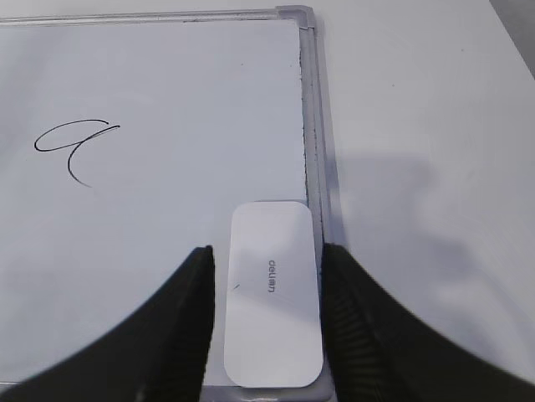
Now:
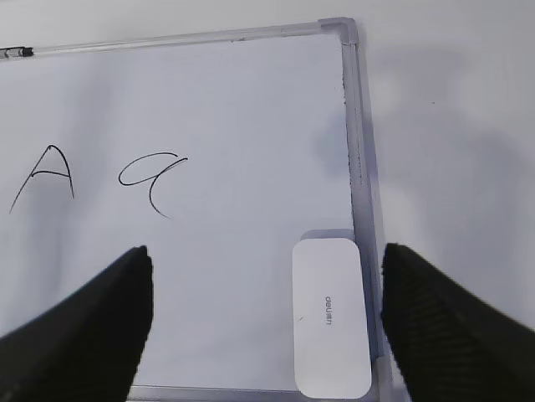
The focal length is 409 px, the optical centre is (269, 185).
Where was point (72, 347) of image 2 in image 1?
on the gripper
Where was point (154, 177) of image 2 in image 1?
[77, 144]
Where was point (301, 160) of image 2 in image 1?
[250, 130]
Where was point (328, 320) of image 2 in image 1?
[271, 287]
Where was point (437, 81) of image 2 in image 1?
[397, 64]
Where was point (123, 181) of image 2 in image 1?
[39, 147]
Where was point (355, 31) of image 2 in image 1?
[314, 18]
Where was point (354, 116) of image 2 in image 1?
[310, 91]
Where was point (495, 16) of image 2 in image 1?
[452, 12]
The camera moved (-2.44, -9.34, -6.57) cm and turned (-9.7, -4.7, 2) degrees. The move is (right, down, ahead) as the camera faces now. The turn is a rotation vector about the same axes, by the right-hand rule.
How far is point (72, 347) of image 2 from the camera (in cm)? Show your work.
Match in image 1: it moves with the camera, so can't triangulate
Depth by eye ≈ 7.2 cm
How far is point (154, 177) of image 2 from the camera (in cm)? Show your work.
Match in image 1: (77, 144)
Lens distortion: small
With the camera's turn undone = (77, 144) rotated by (9.7, 4.7, -2) degrees = (109, 81)
Shift in y = 81 − 177 = -96 px
Pixels from centre = 81 − 185 = -104 px
Depth = (focal length × move down − pixels from centre × move ahead) ÷ shift = (409 × (-9.34) − (-104) × (-6.57)) ÷ (-96) = (-3820.06 − 683.28) ÷ (-96) = -4503.34 ÷ (-96) = 46.9 cm
